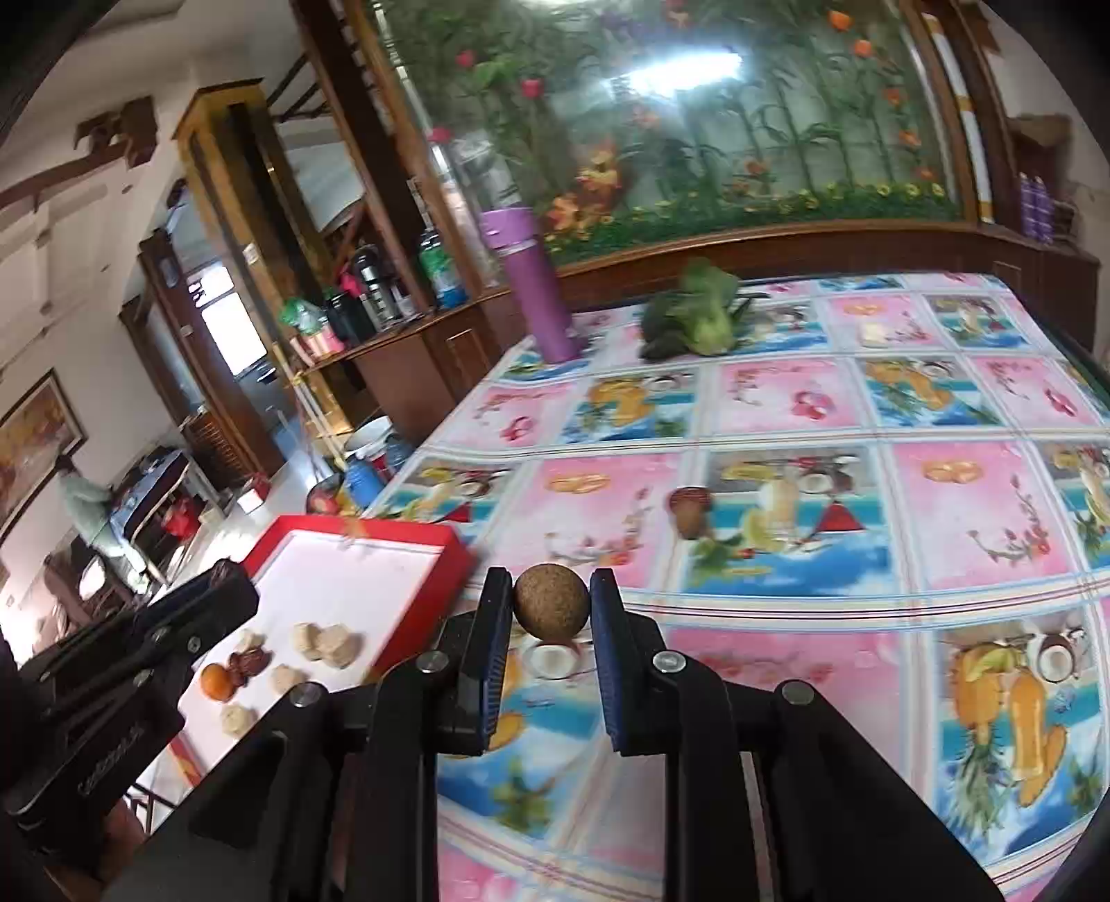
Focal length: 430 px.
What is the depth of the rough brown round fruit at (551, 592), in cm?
12.2
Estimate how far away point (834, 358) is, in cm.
34.4
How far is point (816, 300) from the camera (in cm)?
43.4
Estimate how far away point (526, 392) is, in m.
0.516
